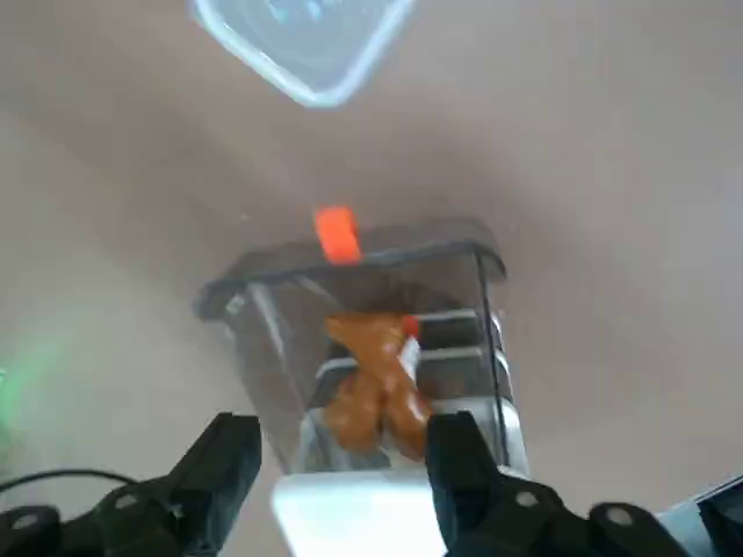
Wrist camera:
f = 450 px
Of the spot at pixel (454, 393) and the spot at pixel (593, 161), the spot at pixel (454, 393) is higher.
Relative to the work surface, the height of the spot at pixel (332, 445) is 122 mm.
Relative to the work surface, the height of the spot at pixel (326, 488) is 153 mm.
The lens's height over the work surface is 299 mm.
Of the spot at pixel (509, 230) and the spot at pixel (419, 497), the spot at pixel (419, 497) is higher.
